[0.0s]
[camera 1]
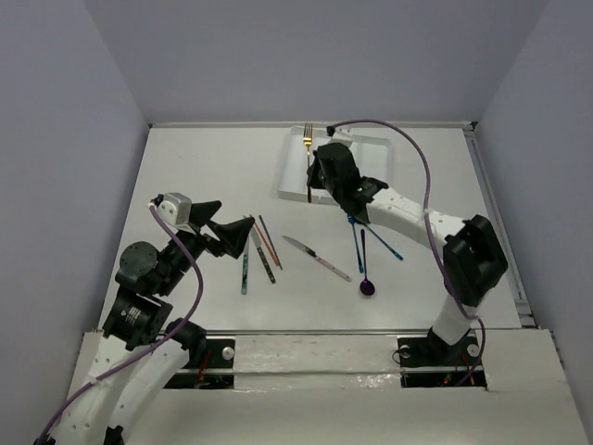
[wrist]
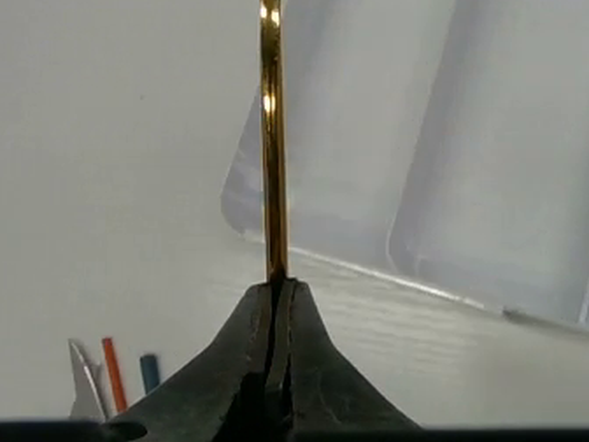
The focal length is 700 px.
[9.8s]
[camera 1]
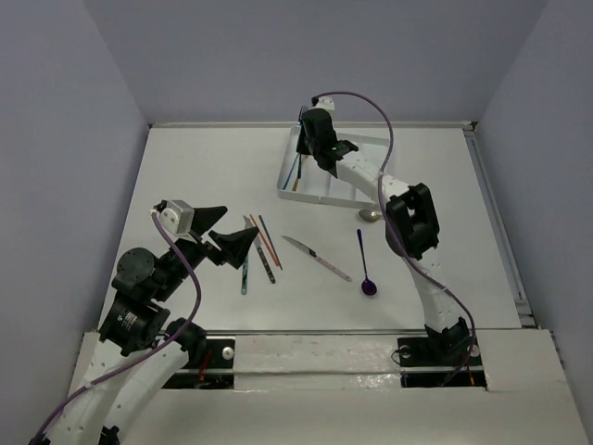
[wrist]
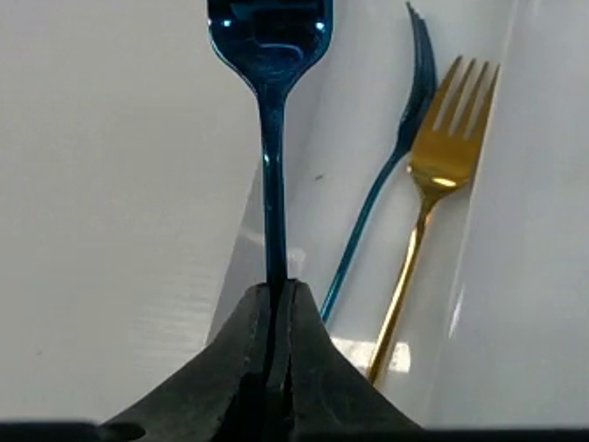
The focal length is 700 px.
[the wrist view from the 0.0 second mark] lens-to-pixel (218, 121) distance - 38 centimetres
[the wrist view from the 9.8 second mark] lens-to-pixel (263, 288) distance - 14 centimetres
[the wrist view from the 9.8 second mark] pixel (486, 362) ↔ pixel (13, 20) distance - 28 centimetres
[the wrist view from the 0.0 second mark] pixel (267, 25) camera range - 14 centimetres
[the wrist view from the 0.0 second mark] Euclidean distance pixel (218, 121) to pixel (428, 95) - 12 centimetres
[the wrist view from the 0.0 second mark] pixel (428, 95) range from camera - 33 centimetres
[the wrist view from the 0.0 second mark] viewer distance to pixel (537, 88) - 31 centimetres
